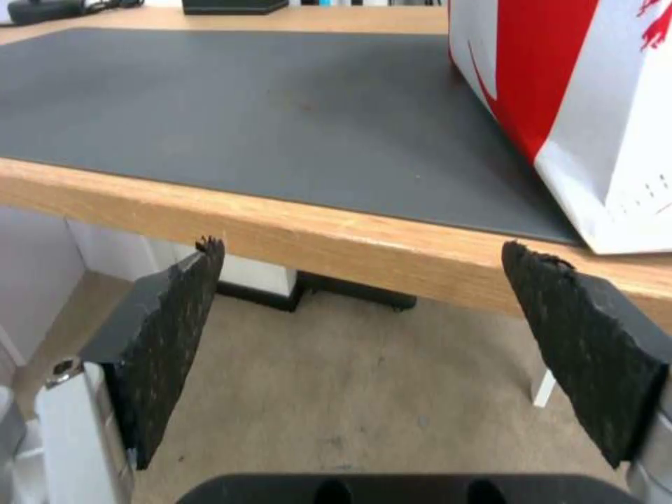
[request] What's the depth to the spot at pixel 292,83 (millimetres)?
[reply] roughly 382 millimetres
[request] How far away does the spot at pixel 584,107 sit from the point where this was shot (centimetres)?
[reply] roughly 16.3 centimetres
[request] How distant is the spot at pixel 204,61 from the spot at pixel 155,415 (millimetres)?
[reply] roughly 452 millimetres
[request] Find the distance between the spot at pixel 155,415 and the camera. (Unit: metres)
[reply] roughly 0.086 metres
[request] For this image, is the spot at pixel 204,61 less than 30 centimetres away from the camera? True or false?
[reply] false
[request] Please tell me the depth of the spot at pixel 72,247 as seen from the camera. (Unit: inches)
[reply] roughly 53.7 inches
